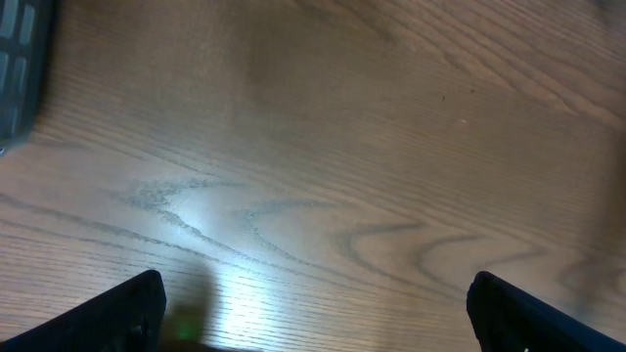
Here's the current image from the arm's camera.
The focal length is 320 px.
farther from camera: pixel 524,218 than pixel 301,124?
yes
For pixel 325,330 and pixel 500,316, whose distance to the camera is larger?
I'd go with pixel 325,330.
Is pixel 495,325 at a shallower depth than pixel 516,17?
yes
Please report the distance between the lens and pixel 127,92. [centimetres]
Somewhere near 28.9 centimetres.
